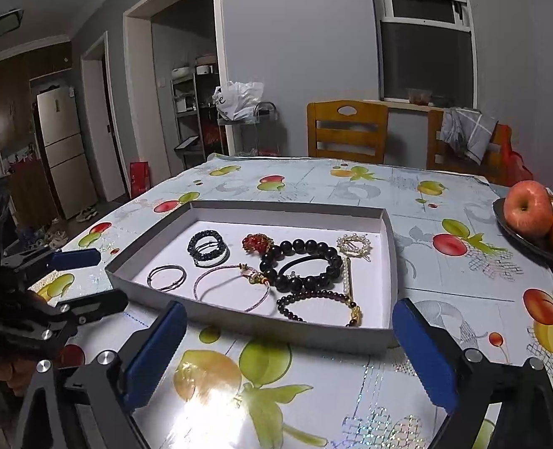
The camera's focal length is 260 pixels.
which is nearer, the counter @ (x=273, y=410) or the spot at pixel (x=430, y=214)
counter @ (x=273, y=410)
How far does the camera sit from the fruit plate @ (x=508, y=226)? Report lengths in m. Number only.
0.261
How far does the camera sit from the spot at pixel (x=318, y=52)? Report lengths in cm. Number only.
113.4
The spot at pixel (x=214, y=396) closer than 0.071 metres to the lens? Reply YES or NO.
NO.
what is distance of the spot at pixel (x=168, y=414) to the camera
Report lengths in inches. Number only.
5.4
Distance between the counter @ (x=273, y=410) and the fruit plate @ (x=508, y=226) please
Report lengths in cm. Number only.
38.0
